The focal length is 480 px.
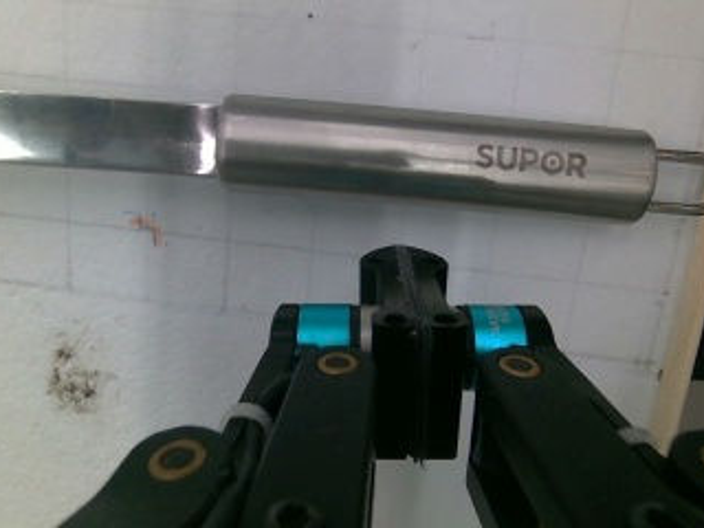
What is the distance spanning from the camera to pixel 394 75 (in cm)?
12.2

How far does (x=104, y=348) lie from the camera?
146mm

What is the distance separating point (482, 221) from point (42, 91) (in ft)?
0.413

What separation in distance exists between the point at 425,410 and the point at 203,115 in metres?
0.082

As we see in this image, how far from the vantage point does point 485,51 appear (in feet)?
0.391

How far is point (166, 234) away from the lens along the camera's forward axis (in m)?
0.136

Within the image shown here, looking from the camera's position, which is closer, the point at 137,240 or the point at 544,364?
the point at 544,364

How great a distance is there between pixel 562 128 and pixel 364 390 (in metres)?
0.084

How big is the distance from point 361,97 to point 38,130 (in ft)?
0.260

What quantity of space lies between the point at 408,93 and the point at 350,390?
0.287ft

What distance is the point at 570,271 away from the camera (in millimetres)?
127

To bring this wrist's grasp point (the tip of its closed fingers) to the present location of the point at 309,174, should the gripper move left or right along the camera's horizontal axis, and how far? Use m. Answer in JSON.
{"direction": "left", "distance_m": 0.020}

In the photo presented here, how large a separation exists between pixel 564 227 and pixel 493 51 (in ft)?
0.160

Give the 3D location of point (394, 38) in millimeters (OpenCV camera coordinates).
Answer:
(11, -57, 121)

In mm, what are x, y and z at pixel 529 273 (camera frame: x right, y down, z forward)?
(48, 3, 129)

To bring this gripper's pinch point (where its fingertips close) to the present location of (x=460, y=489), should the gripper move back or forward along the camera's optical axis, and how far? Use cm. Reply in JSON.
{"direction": "forward", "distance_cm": 3.1}

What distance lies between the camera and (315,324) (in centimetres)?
7.7

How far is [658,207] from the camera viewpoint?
0.393 ft

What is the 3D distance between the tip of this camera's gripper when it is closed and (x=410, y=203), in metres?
0.023

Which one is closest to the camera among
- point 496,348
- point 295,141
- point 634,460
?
point 634,460

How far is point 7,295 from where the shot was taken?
145 mm

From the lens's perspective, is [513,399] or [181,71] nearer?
[513,399]

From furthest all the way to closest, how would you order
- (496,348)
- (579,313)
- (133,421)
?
(133,421), (579,313), (496,348)

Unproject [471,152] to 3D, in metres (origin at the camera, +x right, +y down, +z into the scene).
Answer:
(0.028, -0.026, 0.110)

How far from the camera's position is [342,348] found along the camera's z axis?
0.070m

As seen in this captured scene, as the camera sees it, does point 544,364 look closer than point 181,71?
Yes

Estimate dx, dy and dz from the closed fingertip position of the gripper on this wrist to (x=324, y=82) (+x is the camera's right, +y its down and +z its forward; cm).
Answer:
(-1.7, -5.5, 1.1)
